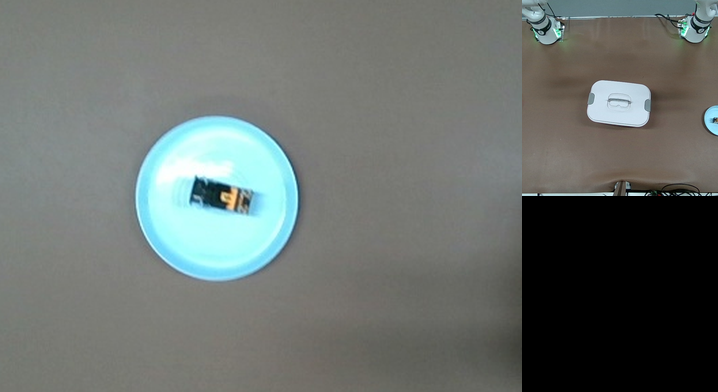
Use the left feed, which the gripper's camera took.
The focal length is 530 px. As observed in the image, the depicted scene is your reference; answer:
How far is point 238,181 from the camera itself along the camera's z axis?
2.031ft

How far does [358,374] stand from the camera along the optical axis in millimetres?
613

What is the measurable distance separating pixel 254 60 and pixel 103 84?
0.590ft

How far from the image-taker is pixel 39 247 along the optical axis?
634 mm

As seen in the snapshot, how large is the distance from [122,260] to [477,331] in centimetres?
43.1

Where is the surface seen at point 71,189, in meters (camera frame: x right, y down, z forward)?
(-0.225, -0.006, 0.634)

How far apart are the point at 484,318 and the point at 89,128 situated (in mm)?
521

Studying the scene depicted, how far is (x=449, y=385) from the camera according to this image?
60.8cm

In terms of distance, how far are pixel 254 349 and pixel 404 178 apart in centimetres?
26.8

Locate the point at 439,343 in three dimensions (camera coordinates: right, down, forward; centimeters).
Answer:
(21.3, 17.6, 61.0)

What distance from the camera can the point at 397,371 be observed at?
2.004 feet

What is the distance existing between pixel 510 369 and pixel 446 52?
38.2 cm

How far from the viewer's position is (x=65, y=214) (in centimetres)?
63.3

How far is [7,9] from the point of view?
25.31 inches

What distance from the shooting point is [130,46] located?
2.085 ft

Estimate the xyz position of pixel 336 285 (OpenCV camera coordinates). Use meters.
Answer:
(0.090, 0.106, 0.617)

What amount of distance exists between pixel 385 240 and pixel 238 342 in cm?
21.2

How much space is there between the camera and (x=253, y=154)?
2.028 ft
